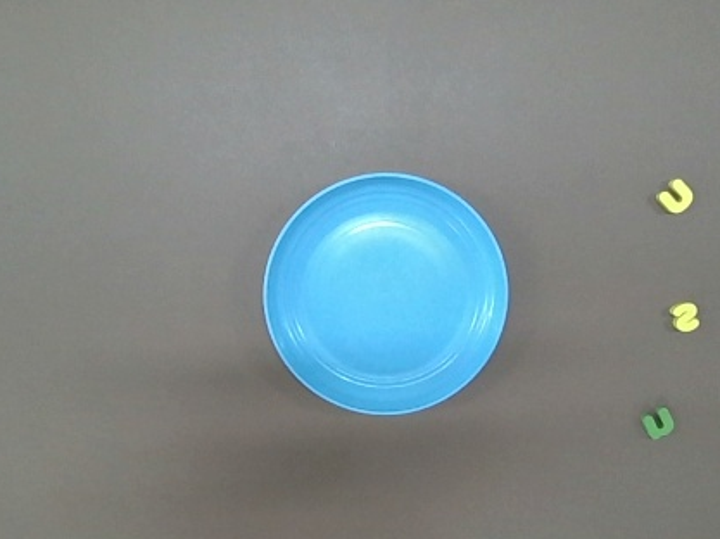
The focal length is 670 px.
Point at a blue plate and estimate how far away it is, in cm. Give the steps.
Pixel: (387, 275)
Opposite edges: (265, 293), (506, 293)
Apparent size = 506 - 265 = 241 px
Real size ~ 19.6 cm
Distance = focal length * real size / apparent size = 670 * 19.6 / 241 = 54.5 cm
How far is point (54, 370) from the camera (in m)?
0.575
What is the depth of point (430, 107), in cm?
54.3
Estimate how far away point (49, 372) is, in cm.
57.6
